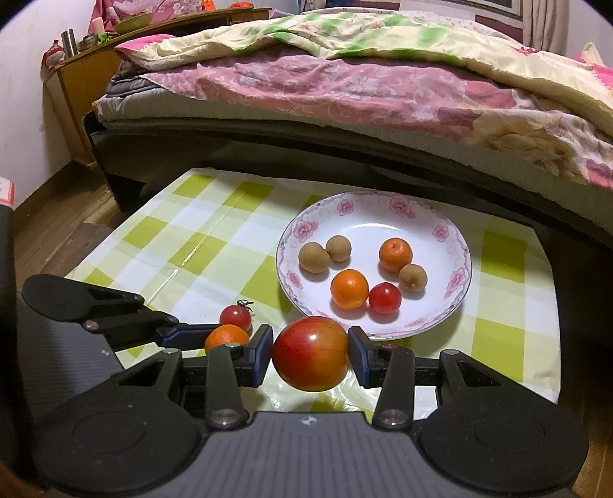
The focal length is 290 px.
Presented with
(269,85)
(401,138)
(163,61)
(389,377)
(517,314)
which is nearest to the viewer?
(389,377)

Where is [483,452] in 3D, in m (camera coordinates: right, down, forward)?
(0.034, 0.037, 0.039)

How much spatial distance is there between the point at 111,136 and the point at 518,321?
903 mm

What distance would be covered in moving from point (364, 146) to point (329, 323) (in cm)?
26.1

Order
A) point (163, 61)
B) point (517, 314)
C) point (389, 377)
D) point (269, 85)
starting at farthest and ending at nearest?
point (163, 61), point (269, 85), point (517, 314), point (389, 377)

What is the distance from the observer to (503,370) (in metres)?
0.19

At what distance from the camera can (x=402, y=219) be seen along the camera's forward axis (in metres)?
0.30

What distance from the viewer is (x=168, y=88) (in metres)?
0.39

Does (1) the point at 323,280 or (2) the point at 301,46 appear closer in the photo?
(1) the point at 323,280

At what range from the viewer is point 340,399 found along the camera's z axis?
0.652 ft

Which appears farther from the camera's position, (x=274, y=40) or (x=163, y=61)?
(x=163, y=61)

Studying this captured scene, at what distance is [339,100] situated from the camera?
0.26 m

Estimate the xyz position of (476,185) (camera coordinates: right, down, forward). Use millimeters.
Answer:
(185, -88, 265)

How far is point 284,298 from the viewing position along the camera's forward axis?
267 millimetres

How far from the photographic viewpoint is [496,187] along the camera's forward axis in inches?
9.96

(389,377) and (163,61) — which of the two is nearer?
(389,377)

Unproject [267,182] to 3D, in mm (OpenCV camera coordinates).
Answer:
(-58, -120, 394)

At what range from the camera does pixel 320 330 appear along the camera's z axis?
5.01 inches

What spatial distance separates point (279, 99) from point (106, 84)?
1.05 m

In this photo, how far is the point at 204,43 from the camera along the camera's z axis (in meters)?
0.35

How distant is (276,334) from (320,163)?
22.0 centimetres

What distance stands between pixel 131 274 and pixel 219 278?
0.12 metres

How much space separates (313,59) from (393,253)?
264 millimetres
